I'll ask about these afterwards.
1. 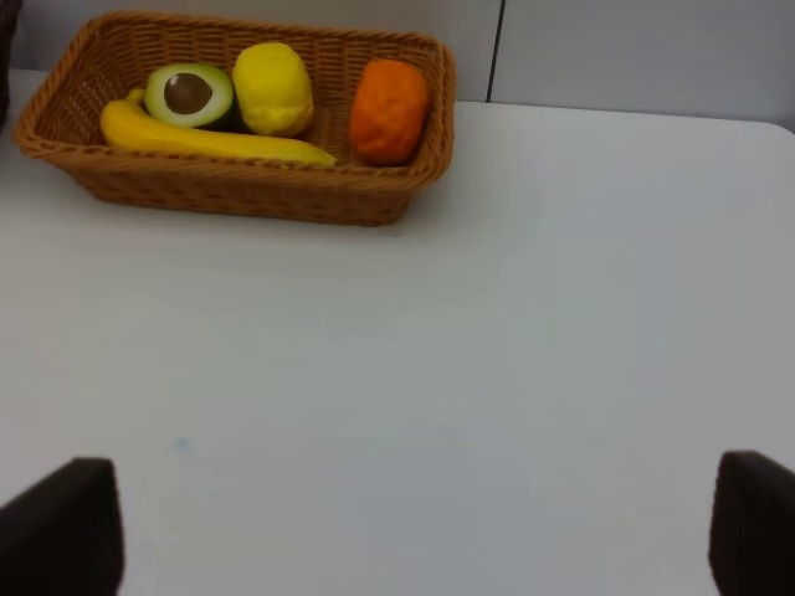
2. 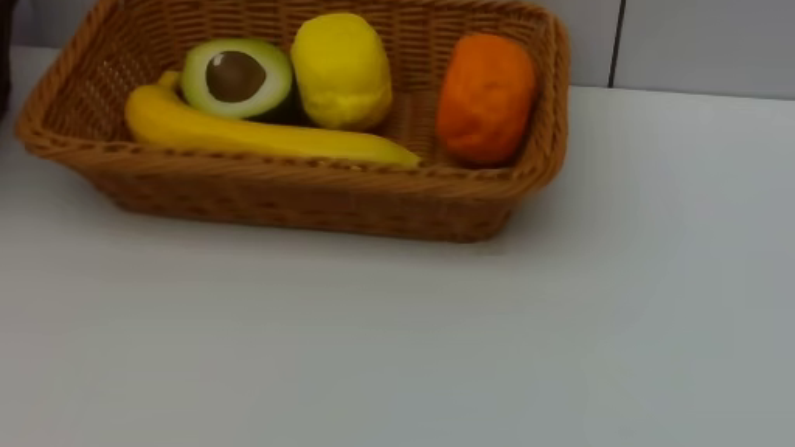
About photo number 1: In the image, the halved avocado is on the left.
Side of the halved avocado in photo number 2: left.
